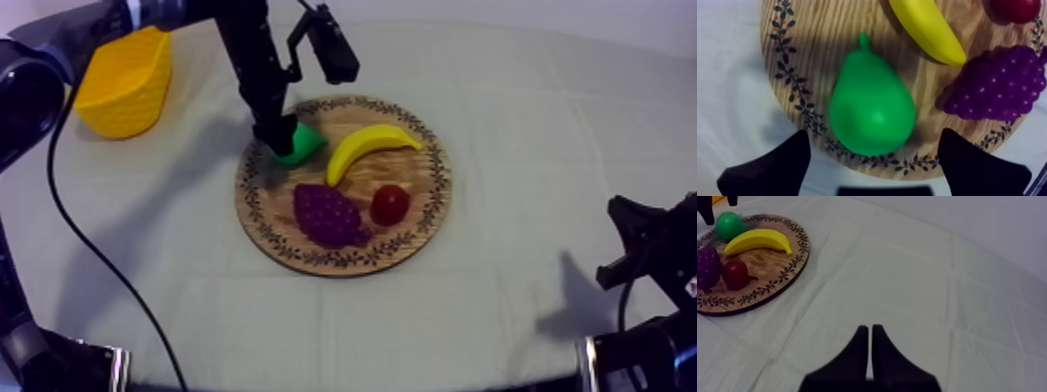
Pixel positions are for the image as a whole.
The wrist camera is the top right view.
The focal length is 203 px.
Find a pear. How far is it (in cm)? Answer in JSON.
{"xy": [871, 107], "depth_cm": 13.6}
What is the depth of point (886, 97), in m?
0.138
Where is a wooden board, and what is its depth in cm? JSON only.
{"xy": [817, 32], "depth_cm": 16.9}
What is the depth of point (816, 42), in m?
0.172
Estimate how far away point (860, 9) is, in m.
0.169
